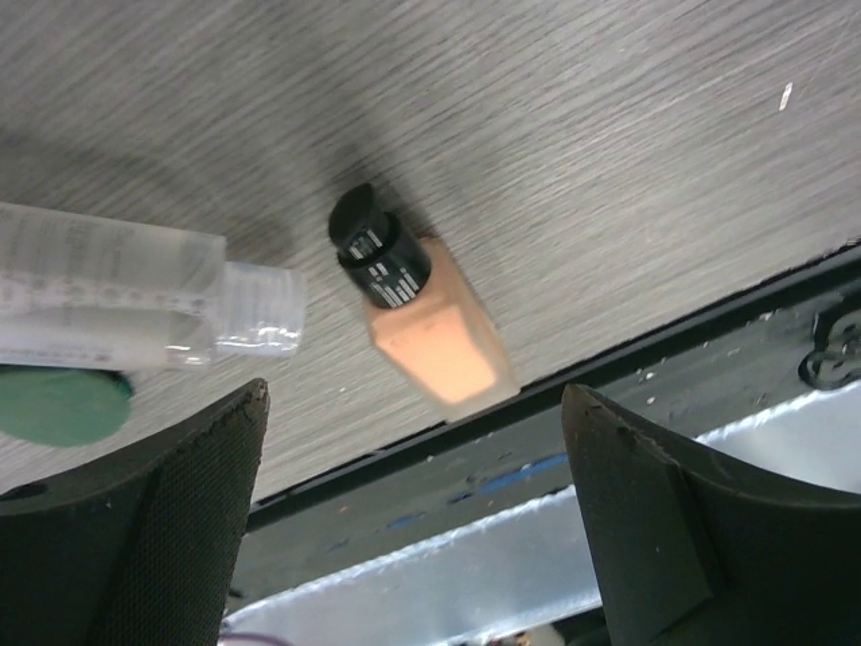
(1) If the image is covered over from the bottom upward, is the black cap at [384, 259] hidden before the green disc?
Solution: no
(2) If the green disc were slid straight toward the black cap at [384, 259], would it move left or right across the image?
Solution: right
(3) Slicing the image top to bottom at a point between the green disc and the black cap at [384, 259], would the black cap at [384, 259] be in the right or left half?
Solution: right
(4) In a top-to-bottom list of what's in the photo, would the green disc be placed after the black cap at [384, 259]?
Solution: yes
